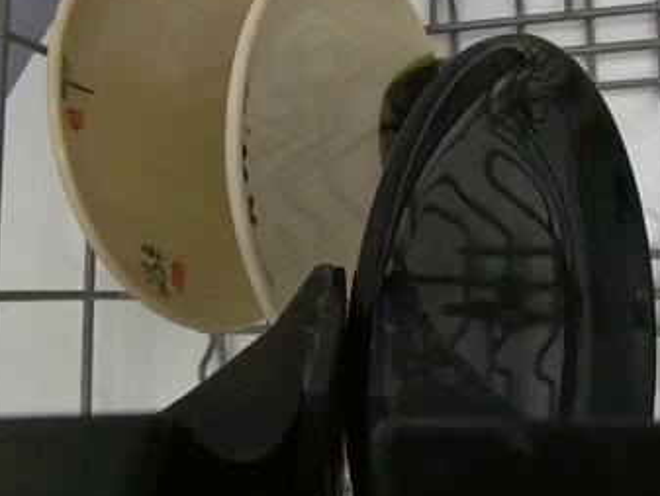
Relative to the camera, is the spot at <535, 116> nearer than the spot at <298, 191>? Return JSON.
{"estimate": true}
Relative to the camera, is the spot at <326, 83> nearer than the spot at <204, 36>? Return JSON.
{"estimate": true}
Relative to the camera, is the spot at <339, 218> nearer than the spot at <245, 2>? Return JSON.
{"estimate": true}
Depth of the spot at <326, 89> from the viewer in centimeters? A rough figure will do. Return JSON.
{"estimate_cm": 26}
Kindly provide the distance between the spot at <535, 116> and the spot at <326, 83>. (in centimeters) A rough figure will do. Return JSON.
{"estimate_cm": 9}
